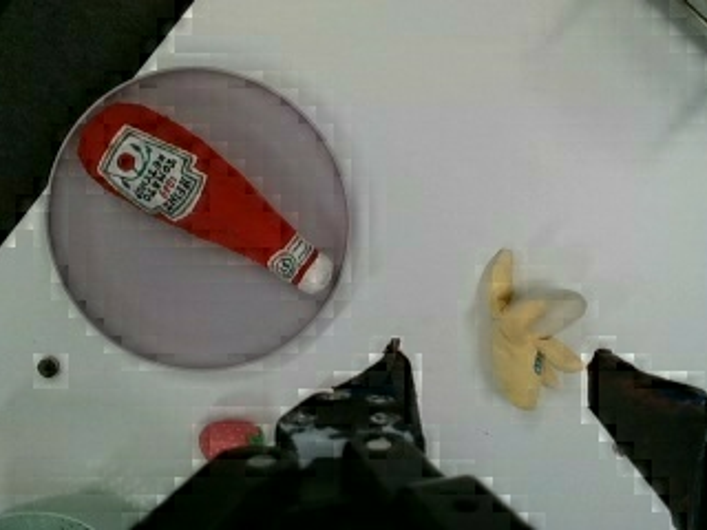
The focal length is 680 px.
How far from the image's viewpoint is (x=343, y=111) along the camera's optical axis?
0.600 meters

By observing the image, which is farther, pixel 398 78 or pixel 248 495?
pixel 398 78

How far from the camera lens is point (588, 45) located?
59.8cm

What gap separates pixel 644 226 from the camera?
0.594 m

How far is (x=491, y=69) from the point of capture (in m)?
0.596

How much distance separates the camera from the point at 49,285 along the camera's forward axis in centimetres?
59.3

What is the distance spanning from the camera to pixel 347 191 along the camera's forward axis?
0.597 m

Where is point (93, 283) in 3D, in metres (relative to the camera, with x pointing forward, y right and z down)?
(0.592, -0.222, 0.016)

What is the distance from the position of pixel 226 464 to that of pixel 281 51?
543 millimetres

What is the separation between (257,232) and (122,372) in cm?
17.1

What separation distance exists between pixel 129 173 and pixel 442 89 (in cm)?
27.3

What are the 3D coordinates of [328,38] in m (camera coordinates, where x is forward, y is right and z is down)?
(0.601, -0.022, -0.200)

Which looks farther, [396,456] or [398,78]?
[398,78]

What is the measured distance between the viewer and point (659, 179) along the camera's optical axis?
0.595 m

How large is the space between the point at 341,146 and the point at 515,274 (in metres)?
0.190

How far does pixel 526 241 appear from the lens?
23.31 inches

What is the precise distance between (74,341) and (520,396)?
385 mm

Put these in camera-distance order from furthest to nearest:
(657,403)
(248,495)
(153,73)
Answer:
(153,73)
(657,403)
(248,495)

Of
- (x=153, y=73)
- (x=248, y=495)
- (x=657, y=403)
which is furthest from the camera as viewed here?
(x=153, y=73)

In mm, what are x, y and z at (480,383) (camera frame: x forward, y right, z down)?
(588, 110, 102)

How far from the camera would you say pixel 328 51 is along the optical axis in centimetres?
60.1

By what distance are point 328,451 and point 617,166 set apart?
1.809ft

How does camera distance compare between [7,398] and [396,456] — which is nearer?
[396,456]
